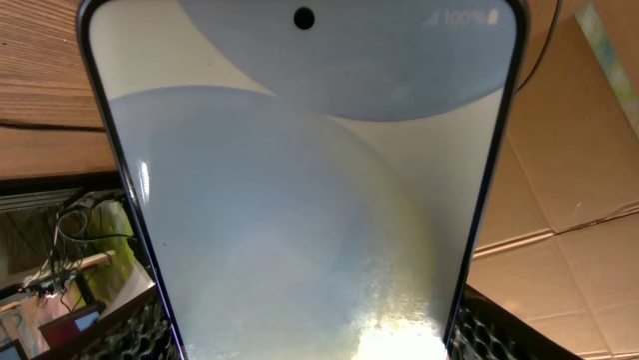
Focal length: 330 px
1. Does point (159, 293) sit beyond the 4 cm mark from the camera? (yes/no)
Yes
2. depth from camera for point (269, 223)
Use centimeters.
Somewhere near 7.1 cm.
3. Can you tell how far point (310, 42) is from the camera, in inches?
That's 2.2 in.
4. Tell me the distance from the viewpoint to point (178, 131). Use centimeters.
Approximately 6.2 cm.
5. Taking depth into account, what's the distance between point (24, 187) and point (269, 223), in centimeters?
Roughly 45.3 cm in a straight line.
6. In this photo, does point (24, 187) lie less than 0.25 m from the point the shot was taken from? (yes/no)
No
